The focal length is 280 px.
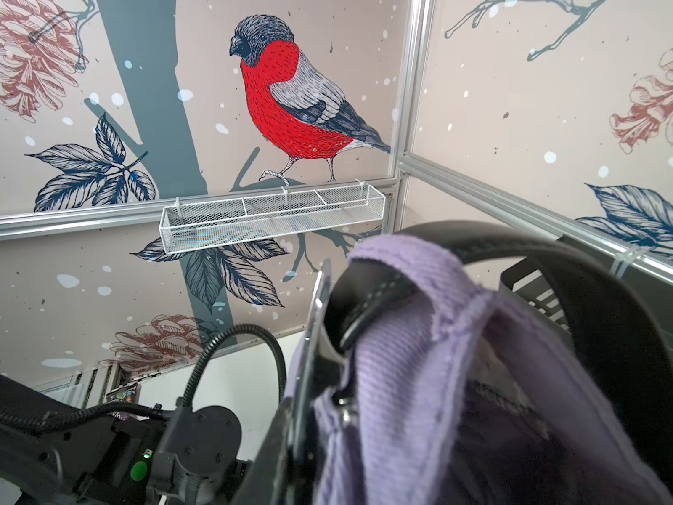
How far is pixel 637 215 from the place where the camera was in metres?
0.359

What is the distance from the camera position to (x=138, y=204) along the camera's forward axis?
52.9 centimetres

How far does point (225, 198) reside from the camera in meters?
0.572

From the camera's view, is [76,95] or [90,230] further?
[90,230]

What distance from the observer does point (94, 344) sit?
2.071 ft

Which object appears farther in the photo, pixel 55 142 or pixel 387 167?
pixel 387 167

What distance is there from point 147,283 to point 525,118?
0.785 m

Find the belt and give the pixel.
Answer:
(610, 314)

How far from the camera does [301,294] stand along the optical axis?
0.811 m

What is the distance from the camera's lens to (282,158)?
613 mm

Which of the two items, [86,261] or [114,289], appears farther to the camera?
[114,289]

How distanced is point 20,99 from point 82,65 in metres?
0.102

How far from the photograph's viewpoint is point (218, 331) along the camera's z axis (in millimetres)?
754

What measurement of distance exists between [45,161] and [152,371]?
0.493 metres

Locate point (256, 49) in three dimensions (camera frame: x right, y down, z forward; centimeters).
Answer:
(-14.5, -34.3, 50.7)

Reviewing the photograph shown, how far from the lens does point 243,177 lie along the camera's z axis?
599mm

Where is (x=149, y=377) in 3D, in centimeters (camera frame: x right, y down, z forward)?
(-44.4, 27.5, 66.3)

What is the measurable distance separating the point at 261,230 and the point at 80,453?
0.388 m
